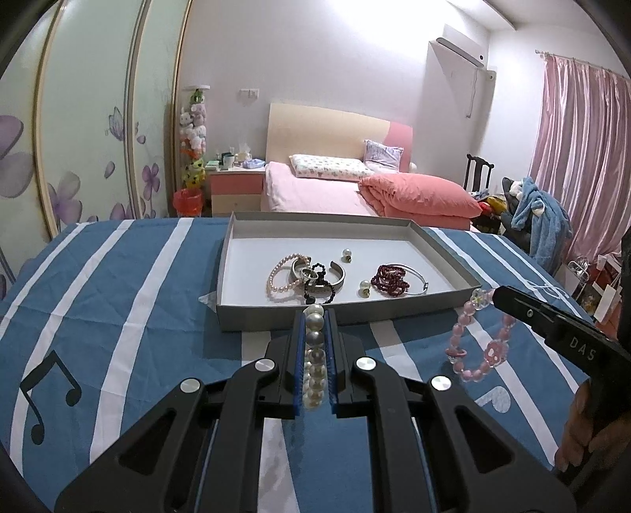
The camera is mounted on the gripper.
From the camera, the silver cuff at (337,276) is more distant than the grey cardboard tray at (252,316) by 10.4 centimeters.
The distance between the lens and the blue striped tablecloth at (118,300) is 21.2 centimeters.
The z-distance from the camera to the point at (379,154) is 214.7 centimeters.
The range from the camera to the point at (357,174) is 187.7 centimeters.
The direct distance between the blue striped tablecloth at (118,300) and the silver cuff at (337,276) works out to 27.7 centimeters.
Looking through the camera, the point at (198,251) is about 32.1 centimeters away.
